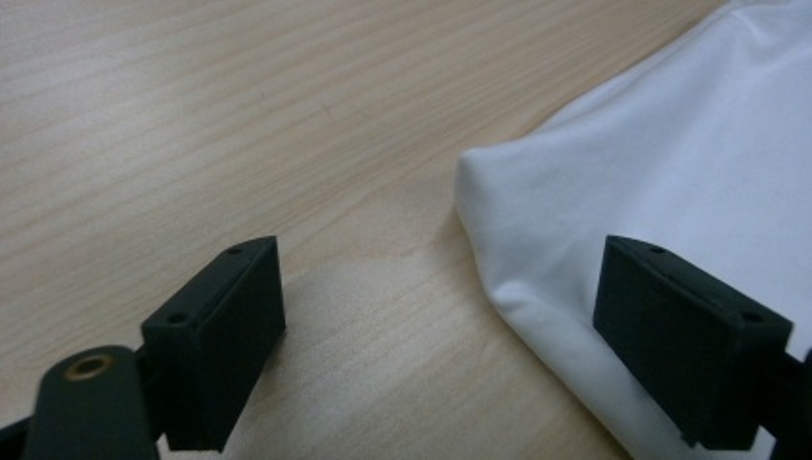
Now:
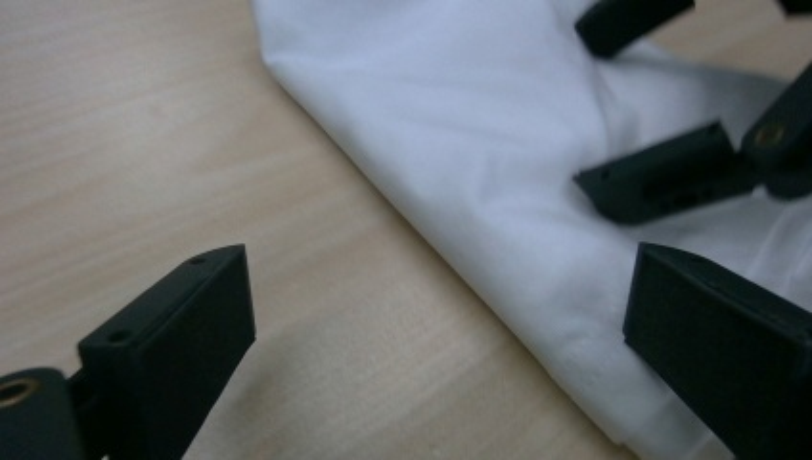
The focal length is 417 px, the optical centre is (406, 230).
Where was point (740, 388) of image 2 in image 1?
on the gripper
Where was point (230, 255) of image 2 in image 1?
on the gripper
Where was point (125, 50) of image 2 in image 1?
out of view
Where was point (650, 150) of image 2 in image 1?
moved
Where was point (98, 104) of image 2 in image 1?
out of view
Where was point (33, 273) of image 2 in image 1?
out of view
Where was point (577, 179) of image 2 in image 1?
moved
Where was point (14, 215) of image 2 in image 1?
out of view
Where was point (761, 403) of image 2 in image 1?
on the gripper
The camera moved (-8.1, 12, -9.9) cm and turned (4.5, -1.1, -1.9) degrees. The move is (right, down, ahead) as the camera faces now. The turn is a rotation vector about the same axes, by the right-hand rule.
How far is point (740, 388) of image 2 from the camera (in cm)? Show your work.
Match in image 1: it moves with the camera, so can't triangulate
Depth by eye ≈ 6.4 cm
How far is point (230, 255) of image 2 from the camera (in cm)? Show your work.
Match in image 1: it moves with the camera, so can't triangulate
Depth by eye ≈ 7.8 cm
